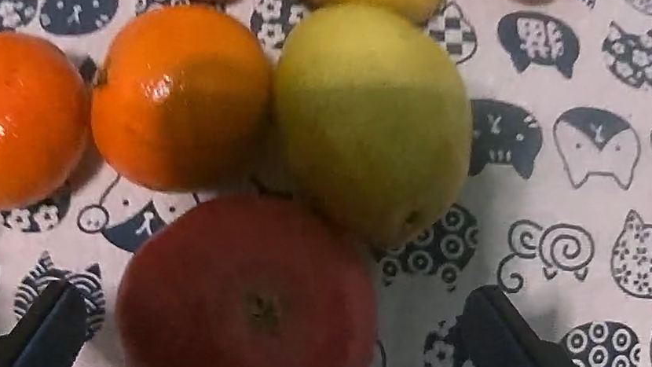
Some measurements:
Input: The pear near (373,111) is how far from the camera, in cm?
Output: The camera is 12.3 cm from the pear near (373,111).
Input: Check whether the width of the pear near (373,111) is under 8 cm. Yes or no?
Output: yes
Input: need distance the large orange near (7,100) to the pear near (373,111)
Give it in cm.
Output: Estimated: 11.3 cm.
Input: Find the distance between the large orange near (7,100) and the camera. Give it in cm.
Output: Around 14.0 cm.
